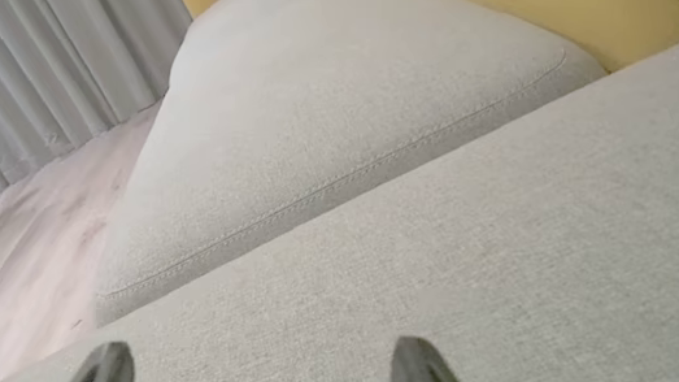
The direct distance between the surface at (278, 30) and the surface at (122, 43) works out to 2.6 m.
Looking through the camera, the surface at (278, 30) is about 1.2 m away.
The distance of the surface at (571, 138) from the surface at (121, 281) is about 0.4 m.
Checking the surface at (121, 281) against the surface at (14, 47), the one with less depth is the surface at (121, 281).
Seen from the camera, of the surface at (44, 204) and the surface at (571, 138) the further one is the surface at (44, 204).
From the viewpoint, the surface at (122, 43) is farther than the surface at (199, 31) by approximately 1.5 m.
